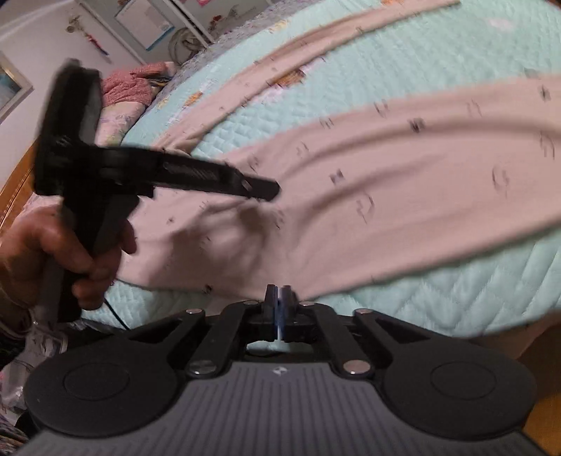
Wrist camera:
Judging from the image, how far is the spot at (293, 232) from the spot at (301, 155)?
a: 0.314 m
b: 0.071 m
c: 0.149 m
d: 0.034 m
b
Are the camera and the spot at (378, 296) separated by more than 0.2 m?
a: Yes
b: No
b
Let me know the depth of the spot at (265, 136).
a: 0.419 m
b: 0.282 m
b
